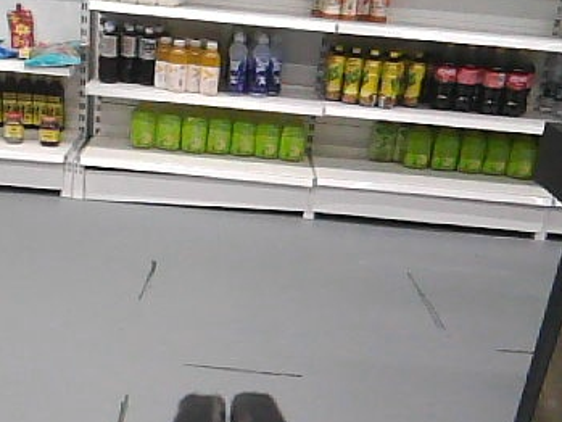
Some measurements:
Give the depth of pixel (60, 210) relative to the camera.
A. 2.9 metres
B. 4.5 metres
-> A. 2.9 metres
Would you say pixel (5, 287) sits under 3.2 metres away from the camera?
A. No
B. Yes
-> B. Yes
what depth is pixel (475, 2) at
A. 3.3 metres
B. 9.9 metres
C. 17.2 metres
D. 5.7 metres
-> A. 3.3 metres
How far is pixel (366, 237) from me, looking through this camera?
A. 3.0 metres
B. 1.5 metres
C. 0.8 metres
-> A. 3.0 metres
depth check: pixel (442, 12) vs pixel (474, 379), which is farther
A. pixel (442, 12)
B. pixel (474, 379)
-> A. pixel (442, 12)
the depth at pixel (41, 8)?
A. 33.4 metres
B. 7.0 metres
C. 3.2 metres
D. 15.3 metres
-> C. 3.2 metres
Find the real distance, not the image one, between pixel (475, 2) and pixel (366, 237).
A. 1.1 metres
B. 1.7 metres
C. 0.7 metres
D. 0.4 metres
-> A. 1.1 metres
